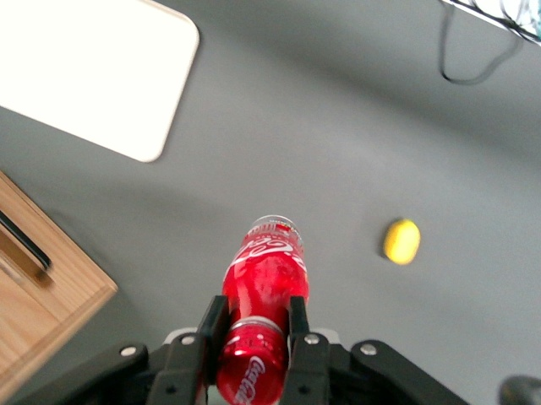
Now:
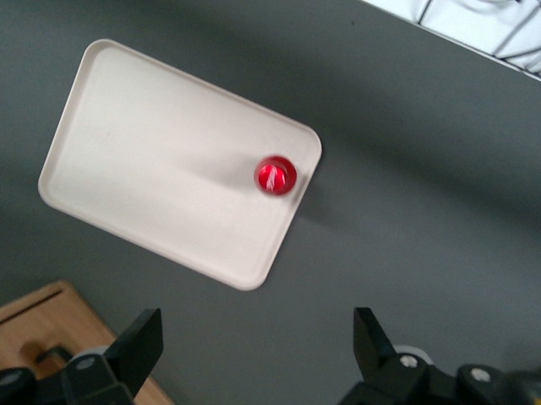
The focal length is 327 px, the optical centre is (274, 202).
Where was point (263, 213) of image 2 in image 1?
[154, 95]
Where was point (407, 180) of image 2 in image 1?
[275, 62]
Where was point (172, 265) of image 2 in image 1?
[81, 143]
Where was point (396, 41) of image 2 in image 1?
out of view
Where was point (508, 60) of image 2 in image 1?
out of view
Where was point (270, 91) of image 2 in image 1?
out of view
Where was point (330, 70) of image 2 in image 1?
out of view
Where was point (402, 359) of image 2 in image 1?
on the gripper
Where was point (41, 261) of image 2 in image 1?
out of view
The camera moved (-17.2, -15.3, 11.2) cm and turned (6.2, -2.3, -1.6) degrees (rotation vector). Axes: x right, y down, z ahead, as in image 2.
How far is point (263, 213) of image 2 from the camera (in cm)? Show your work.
Match in image 1: (154, 95)
Lens distortion: small
Without the rotation = (154, 95) rotated by (-6.2, 2.3, 1.6) degrees = (174, 131)
Disparity in x = 174 − 263 = -89 px
Pixels from centre = 174 − 274 = -100 px
Depth = (focal length × move right − pixels from centre × move ahead) / disparity = (327 × (-17.2) − (-100) × 11.2) / (-89) = (-5624.4 − (-1120)) / (-89) = -4504.4 / (-89) = 50.6 cm
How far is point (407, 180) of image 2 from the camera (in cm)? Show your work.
Match in image 1: (275, 62)
Lens distortion: small
Without the rotation = (275, 62) rotated by (-6.2, 2.3, 1.6) degrees = (291, 102)
Disparity in x = 291 − 407 = -116 px
Pixels from centre = 291 − 274 = 17 px
Depth = (focal length × move right − pixels from centre × move ahead) / disparity = (327 × (-17.2) − 17 × 11.2) / (-116) = (-5624.4 − 190.4) / (-116) = -5814.8 / (-116) = 50.1 cm
